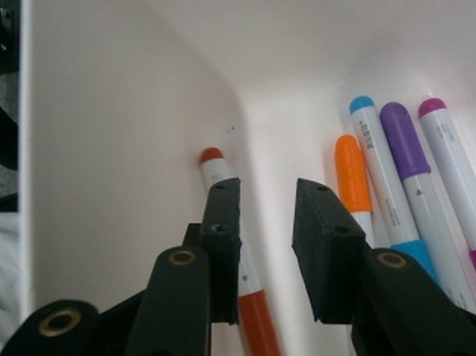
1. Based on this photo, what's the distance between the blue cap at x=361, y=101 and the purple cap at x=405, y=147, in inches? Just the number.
1.5
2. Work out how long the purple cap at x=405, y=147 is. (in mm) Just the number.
44
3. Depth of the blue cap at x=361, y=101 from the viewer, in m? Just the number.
0.198
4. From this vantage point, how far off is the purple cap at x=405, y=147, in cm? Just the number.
18.5
